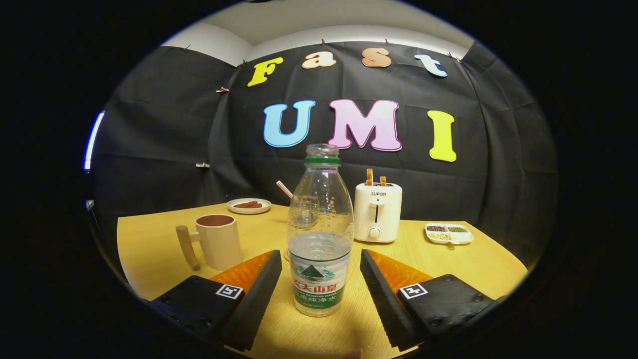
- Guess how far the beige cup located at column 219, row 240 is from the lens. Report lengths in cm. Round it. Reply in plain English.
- From where the picture was taken, the beige cup located at column 219, row 240 is about 22 centimetres away.
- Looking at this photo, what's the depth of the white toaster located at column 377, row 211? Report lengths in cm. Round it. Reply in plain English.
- From the viewpoint of this photo, the white toaster located at column 377, row 211 is 37 centimetres away.
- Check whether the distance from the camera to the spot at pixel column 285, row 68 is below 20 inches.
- no
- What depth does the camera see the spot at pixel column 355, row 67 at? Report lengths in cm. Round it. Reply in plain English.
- From the viewpoint of this photo, the spot at pixel column 355, row 67 is 69 centimetres away.
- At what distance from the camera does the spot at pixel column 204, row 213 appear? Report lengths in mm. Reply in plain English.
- The range from the camera to the spot at pixel column 204, row 213 is 508 millimetres.
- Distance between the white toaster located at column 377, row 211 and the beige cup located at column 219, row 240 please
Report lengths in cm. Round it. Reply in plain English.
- A straight line from the white toaster located at column 377, row 211 to the beige cup located at column 219, row 240 would be 34 centimetres long.
